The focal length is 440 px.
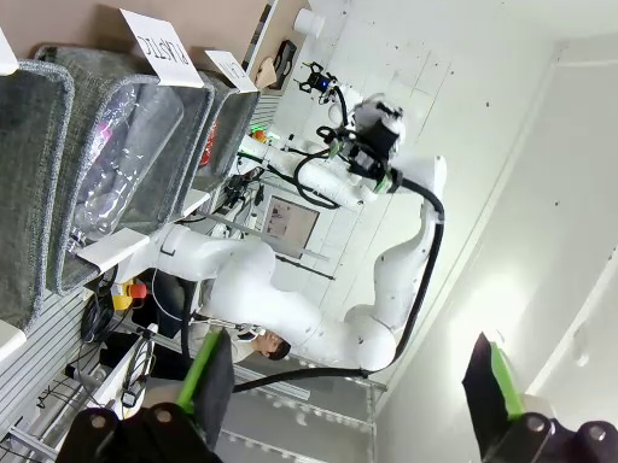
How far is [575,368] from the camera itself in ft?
5.97

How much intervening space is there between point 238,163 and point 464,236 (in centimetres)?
242.6

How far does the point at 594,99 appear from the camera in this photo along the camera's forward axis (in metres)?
2.40

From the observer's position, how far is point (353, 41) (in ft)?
10.79

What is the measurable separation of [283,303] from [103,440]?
0.84 m

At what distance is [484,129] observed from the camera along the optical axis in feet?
11.12

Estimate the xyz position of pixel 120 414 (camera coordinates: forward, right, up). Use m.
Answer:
(1.110, -0.548, -0.524)

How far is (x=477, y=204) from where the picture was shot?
3.61 meters

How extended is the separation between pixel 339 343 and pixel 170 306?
1727mm

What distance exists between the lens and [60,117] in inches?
10.98

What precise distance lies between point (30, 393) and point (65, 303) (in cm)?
21.6

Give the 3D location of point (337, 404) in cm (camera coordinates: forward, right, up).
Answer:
(388.3, 26.1, -162.2)

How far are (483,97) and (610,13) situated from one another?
52.62 inches

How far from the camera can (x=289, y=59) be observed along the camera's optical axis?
2.34 meters

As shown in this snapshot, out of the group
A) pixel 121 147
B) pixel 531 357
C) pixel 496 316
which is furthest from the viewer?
pixel 496 316

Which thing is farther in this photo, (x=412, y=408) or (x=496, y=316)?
(x=412, y=408)

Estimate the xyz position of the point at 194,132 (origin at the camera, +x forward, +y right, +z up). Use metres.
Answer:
(0.592, -0.160, 0.140)

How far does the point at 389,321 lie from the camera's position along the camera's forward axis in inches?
37.12

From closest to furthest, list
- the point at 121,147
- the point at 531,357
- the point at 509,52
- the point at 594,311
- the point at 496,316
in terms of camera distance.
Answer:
the point at 121,147 < the point at 594,311 < the point at 531,357 < the point at 496,316 < the point at 509,52

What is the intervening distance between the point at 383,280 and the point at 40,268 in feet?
2.45

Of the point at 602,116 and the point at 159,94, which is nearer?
the point at 159,94

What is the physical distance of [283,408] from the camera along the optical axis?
11.713 feet

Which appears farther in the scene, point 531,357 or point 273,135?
point 273,135
